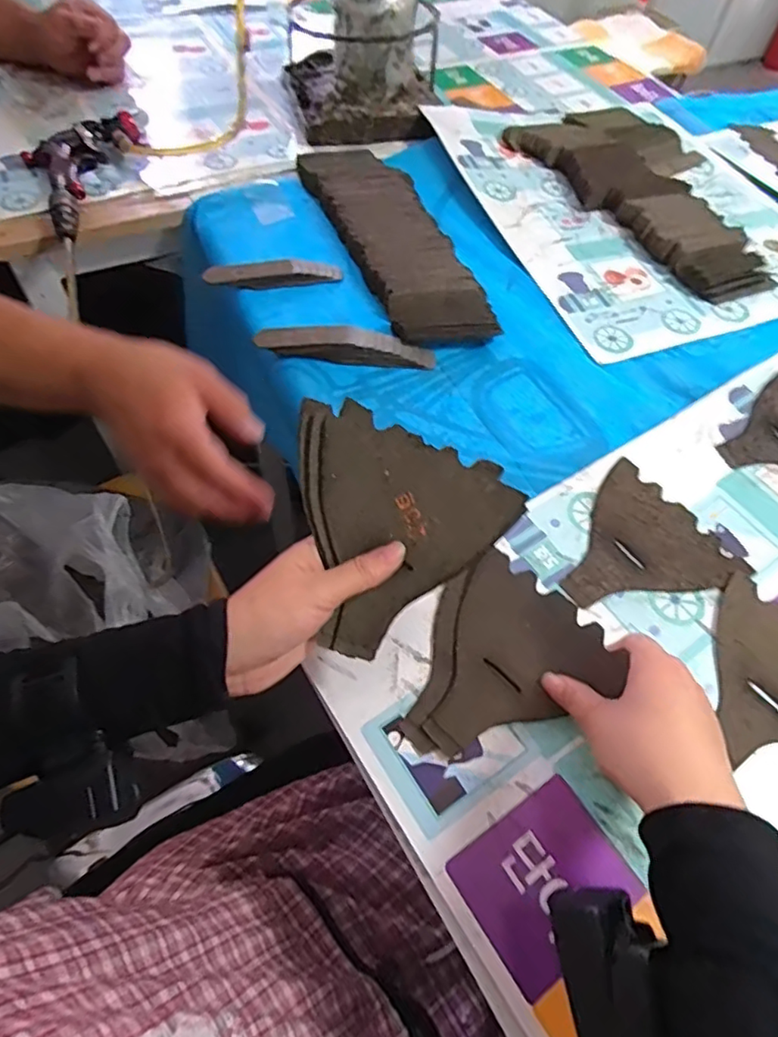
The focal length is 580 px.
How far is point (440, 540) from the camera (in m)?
0.337
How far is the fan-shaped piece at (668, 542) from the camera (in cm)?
43.1
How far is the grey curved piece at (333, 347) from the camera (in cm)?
54.0
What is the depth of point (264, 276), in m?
0.587
